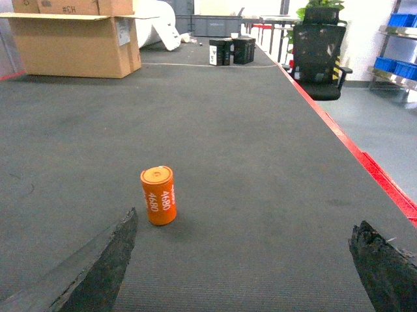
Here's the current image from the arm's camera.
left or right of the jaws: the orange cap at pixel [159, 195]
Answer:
left
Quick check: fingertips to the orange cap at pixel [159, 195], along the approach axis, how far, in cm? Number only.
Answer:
21.5
